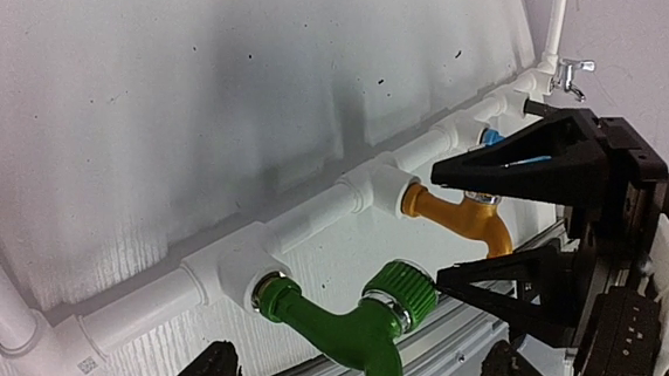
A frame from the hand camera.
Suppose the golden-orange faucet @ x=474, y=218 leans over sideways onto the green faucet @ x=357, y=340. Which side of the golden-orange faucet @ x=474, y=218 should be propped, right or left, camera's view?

Left.

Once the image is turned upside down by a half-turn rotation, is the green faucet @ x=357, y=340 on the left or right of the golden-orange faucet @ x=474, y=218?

Right.

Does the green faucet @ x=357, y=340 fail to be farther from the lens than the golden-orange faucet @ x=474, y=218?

Yes.

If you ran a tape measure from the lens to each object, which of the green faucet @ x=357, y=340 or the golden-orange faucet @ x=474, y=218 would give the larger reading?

The golden-orange faucet.

